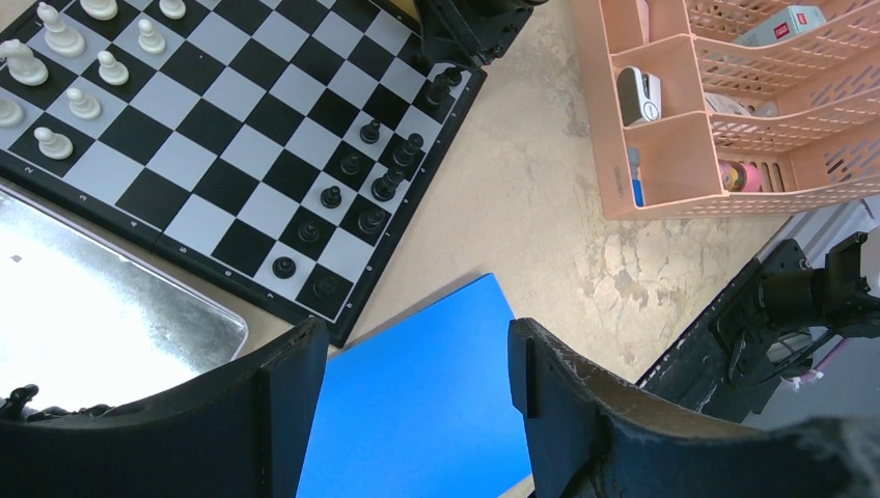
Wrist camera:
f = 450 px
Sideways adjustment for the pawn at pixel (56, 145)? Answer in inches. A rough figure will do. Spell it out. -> nine inches left
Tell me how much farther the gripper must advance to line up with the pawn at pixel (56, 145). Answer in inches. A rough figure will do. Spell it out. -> six inches
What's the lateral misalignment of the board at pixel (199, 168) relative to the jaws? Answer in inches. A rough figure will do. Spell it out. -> six inches left
